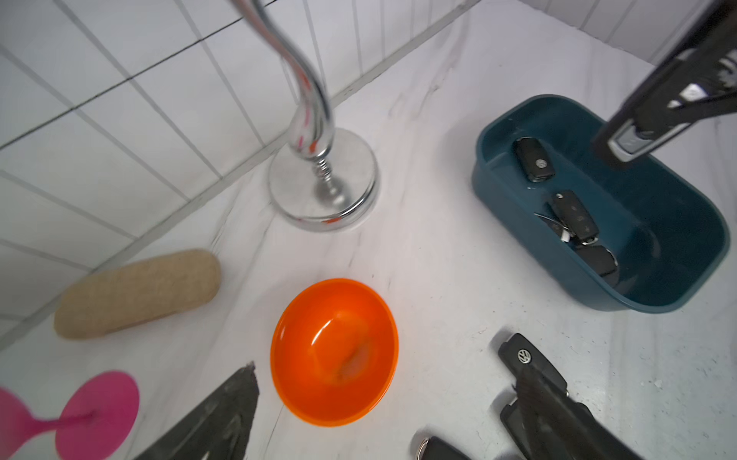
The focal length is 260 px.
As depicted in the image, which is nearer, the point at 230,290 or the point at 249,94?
the point at 230,290

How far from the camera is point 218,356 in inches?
10.58

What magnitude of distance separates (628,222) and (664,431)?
20.8 cm

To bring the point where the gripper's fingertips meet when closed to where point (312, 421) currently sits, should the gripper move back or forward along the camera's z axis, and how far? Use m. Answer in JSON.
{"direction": "forward", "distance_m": 0.102}

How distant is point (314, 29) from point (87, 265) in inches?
15.86

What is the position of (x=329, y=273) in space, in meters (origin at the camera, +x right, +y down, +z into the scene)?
(-0.057, 0.047, 0.303)

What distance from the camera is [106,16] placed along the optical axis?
0.217 metres

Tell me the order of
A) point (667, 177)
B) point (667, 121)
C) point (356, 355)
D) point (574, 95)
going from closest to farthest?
point (667, 121) → point (356, 355) → point (667, 177) → point (574, 95)

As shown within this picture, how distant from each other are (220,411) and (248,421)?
20 millimetres

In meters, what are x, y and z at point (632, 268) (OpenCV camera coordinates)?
(0.294, 0.041, 0.299)

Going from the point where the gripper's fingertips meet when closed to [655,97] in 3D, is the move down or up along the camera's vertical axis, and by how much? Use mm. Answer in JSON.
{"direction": "up", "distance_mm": 131}

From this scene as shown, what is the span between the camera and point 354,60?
0.431 m

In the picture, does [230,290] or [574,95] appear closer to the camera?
[230,290]

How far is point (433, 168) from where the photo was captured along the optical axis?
35.9 centimetres

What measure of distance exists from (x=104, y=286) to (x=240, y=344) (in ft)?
0.473

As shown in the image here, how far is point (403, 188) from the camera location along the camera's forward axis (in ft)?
1.137

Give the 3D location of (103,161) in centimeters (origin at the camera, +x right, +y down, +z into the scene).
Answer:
(-28.9, -6.7, 27.0)

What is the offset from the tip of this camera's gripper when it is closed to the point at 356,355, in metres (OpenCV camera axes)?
(-0.023, 0.067, 0.163)

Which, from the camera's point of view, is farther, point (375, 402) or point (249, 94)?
point (249, 94)

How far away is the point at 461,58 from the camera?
1.471ft

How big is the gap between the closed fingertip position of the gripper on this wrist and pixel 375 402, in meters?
0.132

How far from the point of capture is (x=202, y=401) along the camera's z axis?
75 millimetres

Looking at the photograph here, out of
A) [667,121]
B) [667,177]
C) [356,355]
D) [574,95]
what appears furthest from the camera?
[574,95]

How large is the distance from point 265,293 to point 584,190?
41.9 centimetres

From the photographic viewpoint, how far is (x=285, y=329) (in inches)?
9.19

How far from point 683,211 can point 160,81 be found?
1.864 feet

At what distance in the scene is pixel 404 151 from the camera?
37.0 cm
